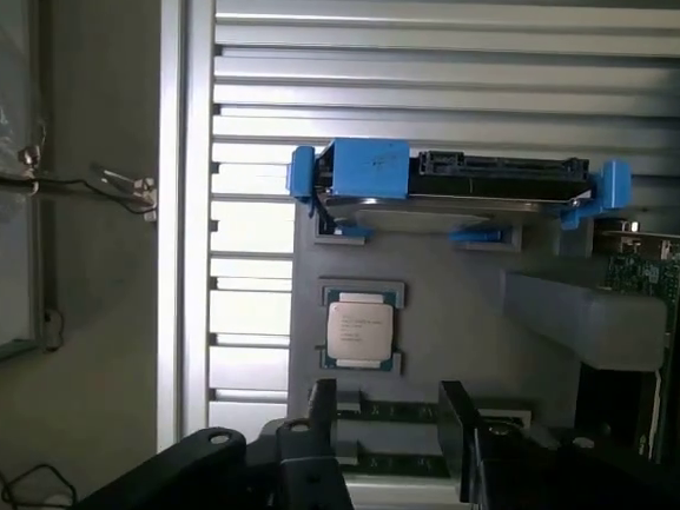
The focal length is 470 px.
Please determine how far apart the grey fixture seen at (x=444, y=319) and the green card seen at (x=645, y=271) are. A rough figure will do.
About 5 inches
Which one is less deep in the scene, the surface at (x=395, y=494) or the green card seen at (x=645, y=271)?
The green card seen at (x=645, y=271)
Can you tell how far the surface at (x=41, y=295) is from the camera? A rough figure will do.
About 43 inches
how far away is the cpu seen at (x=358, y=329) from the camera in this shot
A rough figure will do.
About 12 inches
